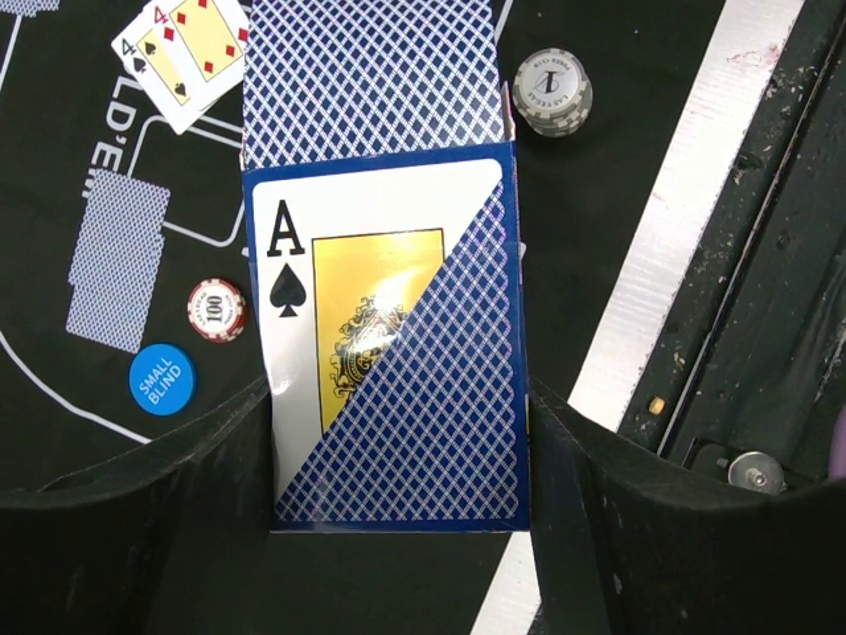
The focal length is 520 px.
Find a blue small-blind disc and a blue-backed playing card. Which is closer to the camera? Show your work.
Blue small-blind disc: pixel (161, 379), depth ≈ 36.5 cm
Blue-backed playing card: pixel (370, 80), depth ≈ 12.1 cm
Comparison: 12.1 < 36.5
Closer to the camera: blue-backed playing card
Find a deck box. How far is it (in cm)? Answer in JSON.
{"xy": [397, 357], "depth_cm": 11.9}
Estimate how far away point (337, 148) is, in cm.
12.0
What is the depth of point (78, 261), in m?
0.38
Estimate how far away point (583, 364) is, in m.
0.32
